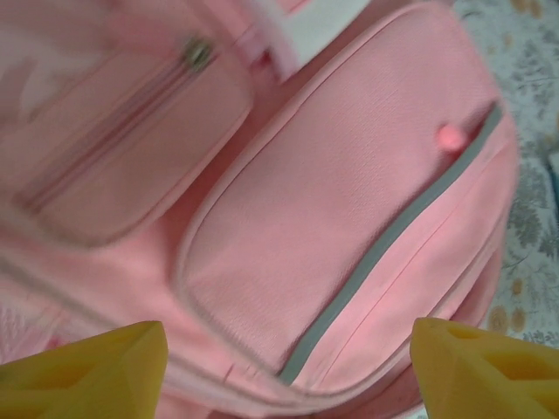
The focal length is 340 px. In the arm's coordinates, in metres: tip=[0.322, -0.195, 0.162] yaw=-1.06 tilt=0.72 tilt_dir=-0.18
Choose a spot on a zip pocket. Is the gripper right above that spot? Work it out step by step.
Zip pocket: pixel (114, 148)
Where the gripper would land: (211, 297)
Gap right in the picture: about -0.042 m
Gap up in the picture: about 0.066 m
Picture right, in the arm's axes = (cos(yaw), sin(yaw)) = (cos(-1.06), sin(-1.06)) = (0.489, -0.872)
Picture up, in the arm's axes = (-sin(yaw), cos(yaw)) = (0.872, 0.489)
Move = gap right * picture right + gap up * picture up = -0.042 * (0.489, -0.872) + 0.066 * (0.872, 0.489) = (0.037, 0.069) m
Goal = tip + move = (0.322, -0.195) + (0.037, 0.069) = (0.359, -0.126) m
Distance to move = sqrt(0.037^2 + 0.069^2) = 0.078 m
Lined up (within 0.02 m)? 0.078 >= 0.02, so no
